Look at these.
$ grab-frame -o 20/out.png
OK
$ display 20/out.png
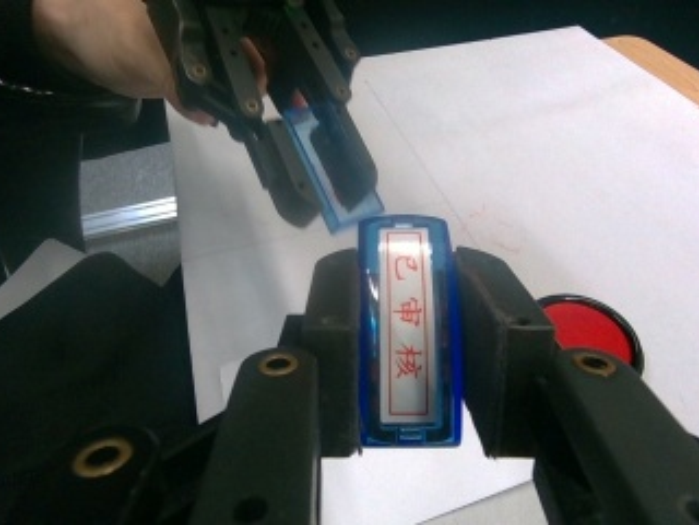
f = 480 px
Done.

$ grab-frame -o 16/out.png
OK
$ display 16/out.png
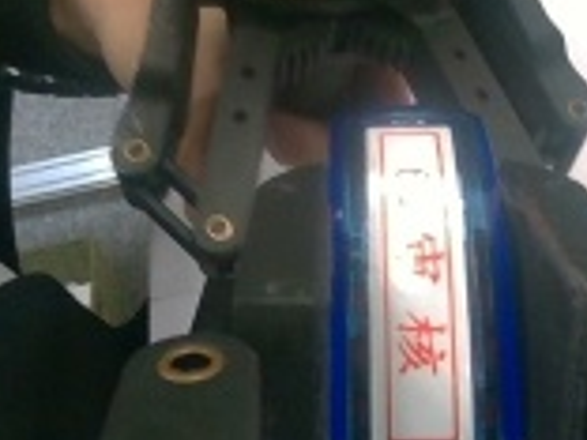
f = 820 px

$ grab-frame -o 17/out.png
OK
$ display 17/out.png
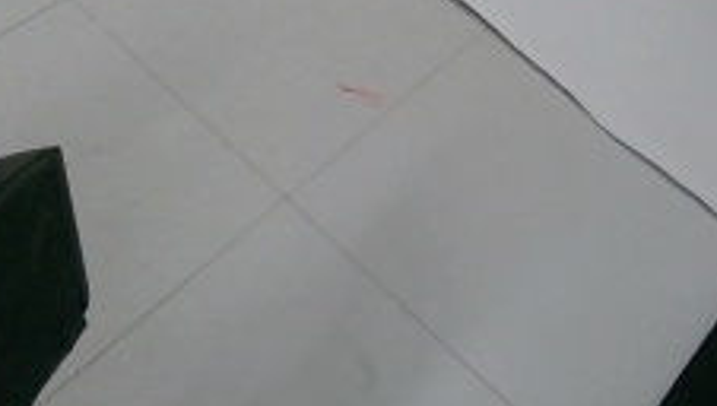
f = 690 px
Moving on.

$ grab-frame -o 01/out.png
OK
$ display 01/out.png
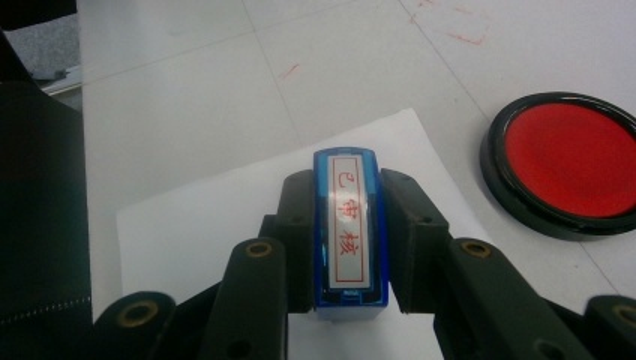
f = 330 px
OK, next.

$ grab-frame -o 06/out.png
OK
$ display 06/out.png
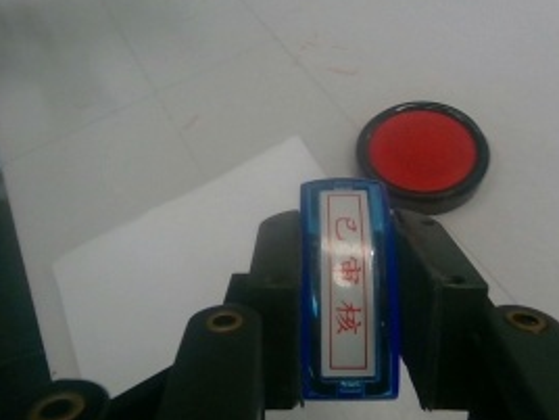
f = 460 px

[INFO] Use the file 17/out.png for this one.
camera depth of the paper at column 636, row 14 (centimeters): 23.6
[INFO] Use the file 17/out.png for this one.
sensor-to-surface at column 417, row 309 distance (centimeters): 17.7
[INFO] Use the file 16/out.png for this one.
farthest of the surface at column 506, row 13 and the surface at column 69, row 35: surface at column 69, row 35
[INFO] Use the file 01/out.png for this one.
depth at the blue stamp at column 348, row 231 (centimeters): 8.0
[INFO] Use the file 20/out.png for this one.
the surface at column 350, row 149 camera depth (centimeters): 20.4
